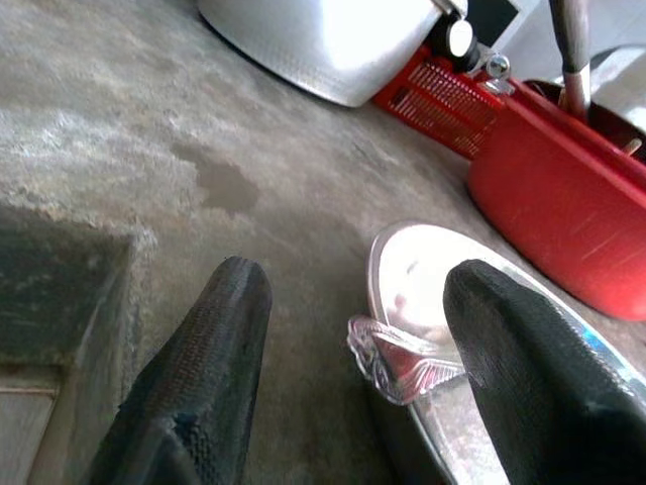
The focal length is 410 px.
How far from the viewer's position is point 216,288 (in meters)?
0.09

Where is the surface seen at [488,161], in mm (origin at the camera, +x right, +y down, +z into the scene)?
(153, -70, 378)

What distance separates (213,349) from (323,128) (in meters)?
0.26

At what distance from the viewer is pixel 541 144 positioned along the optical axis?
319mm

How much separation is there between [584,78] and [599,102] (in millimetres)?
37

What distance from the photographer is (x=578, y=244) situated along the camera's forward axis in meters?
0.32

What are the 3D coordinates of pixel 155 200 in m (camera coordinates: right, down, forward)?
(-0.058, -0.013, 0.143)

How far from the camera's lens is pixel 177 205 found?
14.8cm

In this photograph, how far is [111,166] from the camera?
0.14m

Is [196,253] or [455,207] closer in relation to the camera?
[196,253]

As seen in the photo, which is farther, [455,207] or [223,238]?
[455,207]

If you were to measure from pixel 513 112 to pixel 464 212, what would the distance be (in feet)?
0.31

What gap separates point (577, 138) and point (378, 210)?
0.17 metres

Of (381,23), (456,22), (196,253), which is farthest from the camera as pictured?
(456,22)

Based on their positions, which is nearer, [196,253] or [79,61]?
[196,253]

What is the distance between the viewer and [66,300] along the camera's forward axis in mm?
132

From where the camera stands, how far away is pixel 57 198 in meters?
0.12

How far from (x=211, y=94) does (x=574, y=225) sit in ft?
0.91

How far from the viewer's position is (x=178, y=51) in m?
0.26

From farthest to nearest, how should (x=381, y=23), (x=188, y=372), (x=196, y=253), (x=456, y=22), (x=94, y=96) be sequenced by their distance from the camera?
(x=456, y=22), (x=381, y=23), (x=94, y=96), (x=196, y=253), (x=188, y=372)

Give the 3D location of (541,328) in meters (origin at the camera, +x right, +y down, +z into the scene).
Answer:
(0.036, 0.015, 0.068)

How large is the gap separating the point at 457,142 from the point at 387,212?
13.39 inches

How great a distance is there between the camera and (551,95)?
13.05 inches
